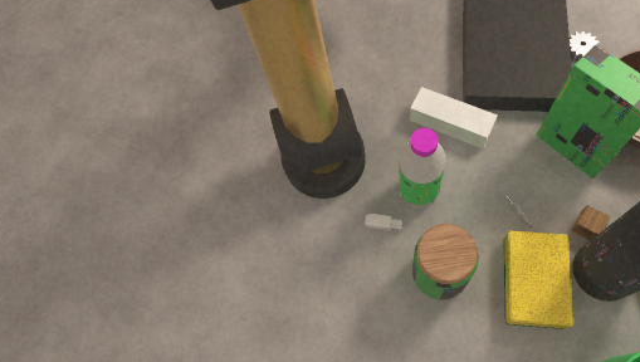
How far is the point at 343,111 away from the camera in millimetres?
629

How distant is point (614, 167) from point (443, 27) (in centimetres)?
32.8

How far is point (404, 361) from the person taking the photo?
638 mm

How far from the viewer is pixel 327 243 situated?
0.708 m

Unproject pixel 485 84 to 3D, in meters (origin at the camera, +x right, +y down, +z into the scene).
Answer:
(0.234, -0.135, 0.725)

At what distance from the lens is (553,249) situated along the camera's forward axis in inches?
24.83

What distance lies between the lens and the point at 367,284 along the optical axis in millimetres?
680

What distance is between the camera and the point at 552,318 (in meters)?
0.601

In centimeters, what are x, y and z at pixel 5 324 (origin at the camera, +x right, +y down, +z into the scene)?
(-42.3, 19.5, 72.8)

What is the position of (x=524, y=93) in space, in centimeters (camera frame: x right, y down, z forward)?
(28.4, -12.1, 71.1)

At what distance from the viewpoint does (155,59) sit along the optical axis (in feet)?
2.841

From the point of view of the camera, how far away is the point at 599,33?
2.538ft

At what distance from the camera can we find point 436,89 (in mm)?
775
